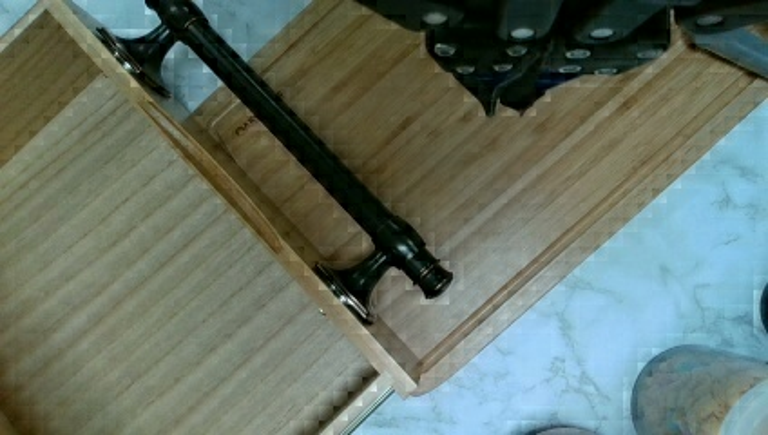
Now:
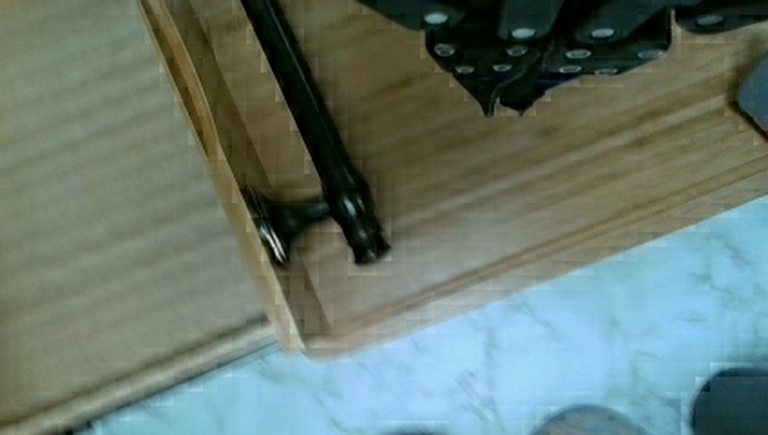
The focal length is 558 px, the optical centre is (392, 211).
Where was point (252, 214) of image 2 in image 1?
[330, 287]
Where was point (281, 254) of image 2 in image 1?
[364, 312]
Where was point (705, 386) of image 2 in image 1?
[762, 299]
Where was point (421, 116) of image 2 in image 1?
[431, 152]
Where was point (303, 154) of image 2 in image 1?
[345, 220]
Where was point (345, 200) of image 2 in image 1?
[398, 246]
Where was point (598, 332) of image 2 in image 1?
[653, 281]
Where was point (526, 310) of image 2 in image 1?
[583, 285]
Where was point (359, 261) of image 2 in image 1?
[430, 295]
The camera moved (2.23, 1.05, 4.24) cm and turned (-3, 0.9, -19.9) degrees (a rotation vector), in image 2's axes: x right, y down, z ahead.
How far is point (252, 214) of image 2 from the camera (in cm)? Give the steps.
Same point in image 1: (330, 287)
Lens distortion: small
Without the rotation = (330, 287) rotated by (3, -0.9, 19.9) degrees = (304, 231)
Shift in x = 304 − 252 = 52 px
Pixels from centre = 304 − 392 = -88 px
Depth = (focal length × move right − pixels from centre × move ahead) ÷ shift = (558 × 2.23 − (-88) × 4.24) ÷ 52 = (1244.34 − (-373.12)) ÷ 52 = 1617.46 ÷ 52 = 31.1 cm
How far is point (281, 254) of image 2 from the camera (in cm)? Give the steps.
Same point in image 1: (364, 312)
Lens distortion: small
Without the rotation = (364, 312) rotated by (3, -0.9, 19.9) degrees = (328, 266)
Shift in x = 328 − 281 = 47 px
Pixels from centre = 328 − 392 = -64 px
Depth = (focal length × move right − pixels from centre × move ahead) ÷ shift = (558 × 2.23 − (-64) × 4.24) ÷ 47 = (1244.34 − (-271.36)) ÷ 47 = 1515.7 ÷ 47 = 32.2 cm
